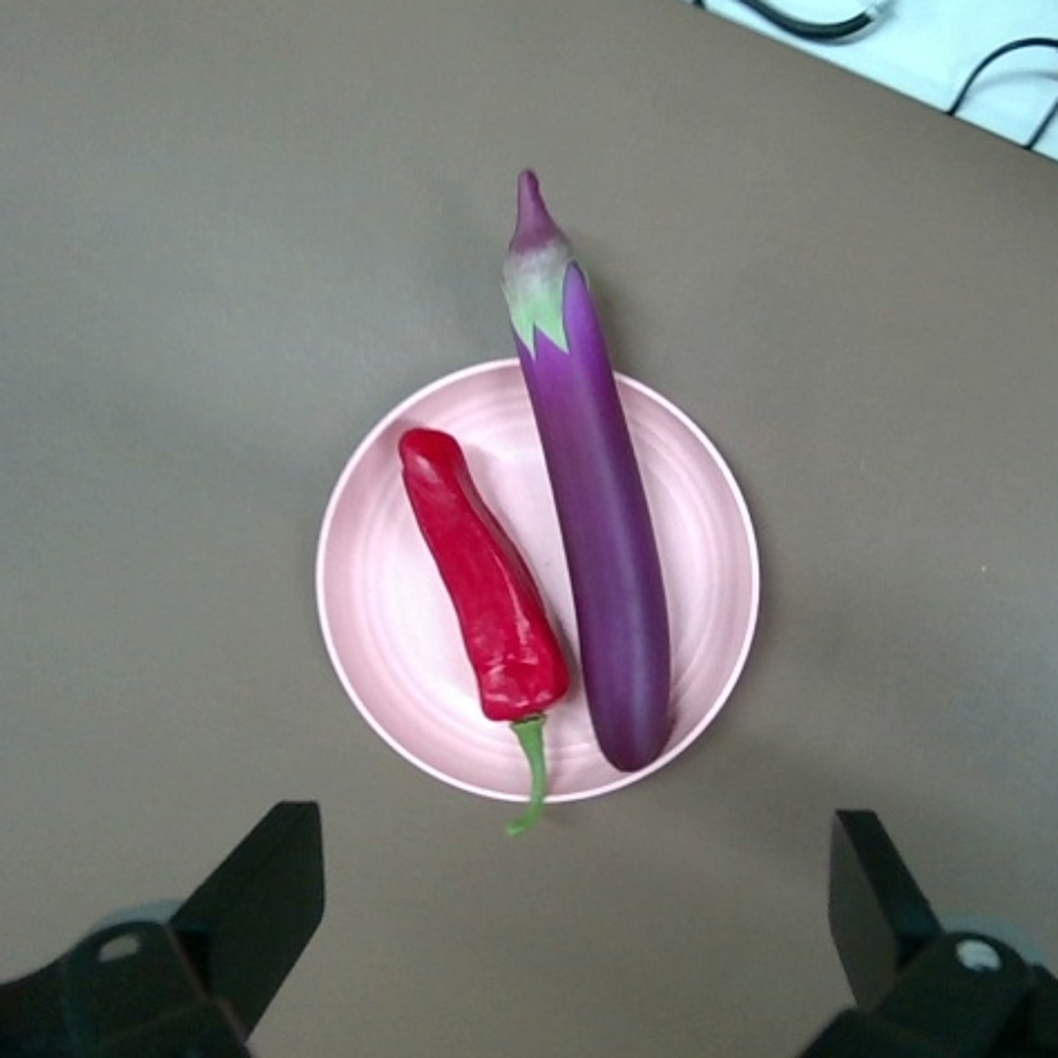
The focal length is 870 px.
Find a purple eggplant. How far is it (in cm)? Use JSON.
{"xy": [606, 547], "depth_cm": 35.6}
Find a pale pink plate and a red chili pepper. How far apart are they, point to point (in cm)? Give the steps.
Pale pink plate: pixel (391, 635), depth ≈ 40.7 cm
Red chili pepper: pixel (481, 592), depth ≈ 37.2 cm
Offset across the image ≈ 5.3 cm
Depth offset = 40.7 − 37.2 = 3.5 cm
Distance = √(offset across the image² + depth offset²) = √(5.3² + 3.5²) = 6.4 cm
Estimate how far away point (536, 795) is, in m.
0.381
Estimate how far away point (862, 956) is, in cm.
12.8
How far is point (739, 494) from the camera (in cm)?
37.8
